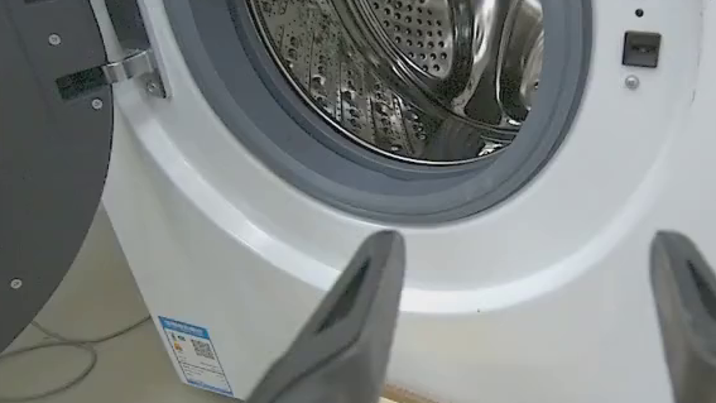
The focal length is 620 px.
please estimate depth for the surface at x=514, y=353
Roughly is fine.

52 cm

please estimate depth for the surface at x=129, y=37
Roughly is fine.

56 cm

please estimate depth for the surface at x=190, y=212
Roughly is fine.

63 cm

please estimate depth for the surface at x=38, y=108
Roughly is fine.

53 cm

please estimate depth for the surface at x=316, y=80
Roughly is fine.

75 cm

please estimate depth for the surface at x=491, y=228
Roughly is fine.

48 cm

